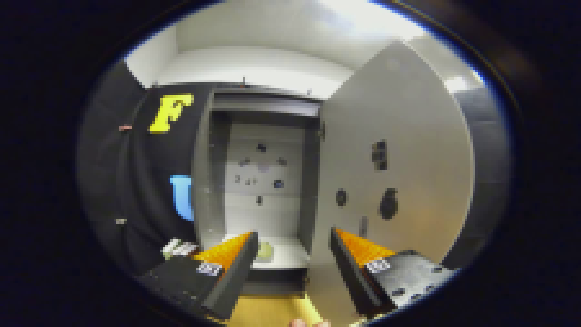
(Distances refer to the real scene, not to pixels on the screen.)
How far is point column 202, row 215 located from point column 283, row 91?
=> 0.484 meters
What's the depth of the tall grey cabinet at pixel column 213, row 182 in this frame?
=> 0.465 meters
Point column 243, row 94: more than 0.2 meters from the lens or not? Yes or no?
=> yes
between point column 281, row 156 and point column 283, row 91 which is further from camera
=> point column 281, row 156
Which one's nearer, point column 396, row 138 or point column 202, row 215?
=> point column 396, row 138
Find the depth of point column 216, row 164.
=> 0.496 meters
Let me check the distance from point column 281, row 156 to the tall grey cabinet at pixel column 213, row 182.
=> 0.334 meters
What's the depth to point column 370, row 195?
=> 0.208 meters
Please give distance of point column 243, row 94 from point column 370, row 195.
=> 0.436 meters
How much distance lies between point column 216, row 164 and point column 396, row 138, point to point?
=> 0.538 meters
